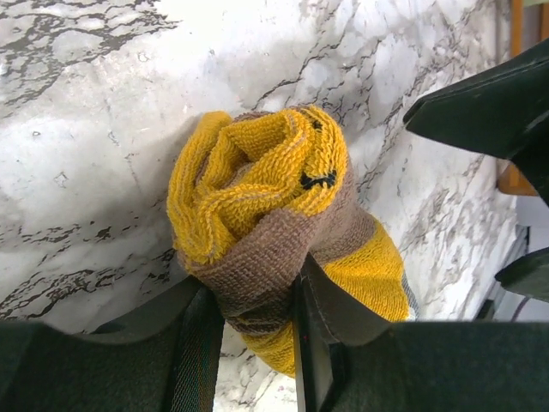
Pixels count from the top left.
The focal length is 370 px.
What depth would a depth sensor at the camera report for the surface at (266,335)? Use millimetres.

Roughly 126 mm.

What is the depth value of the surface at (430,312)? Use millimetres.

Around 356 mm.

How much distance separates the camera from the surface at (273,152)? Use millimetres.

I'd estimate 102 mm.

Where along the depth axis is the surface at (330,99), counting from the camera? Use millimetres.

Around 205 mm.

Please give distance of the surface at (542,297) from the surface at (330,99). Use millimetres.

It's about 138 mm.

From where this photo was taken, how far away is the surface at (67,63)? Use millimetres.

The camera is 109 mm from the surface at (67,63).

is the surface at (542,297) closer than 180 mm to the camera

Yes.

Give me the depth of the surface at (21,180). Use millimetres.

The camera is 104 mm from the surface at (21,180).

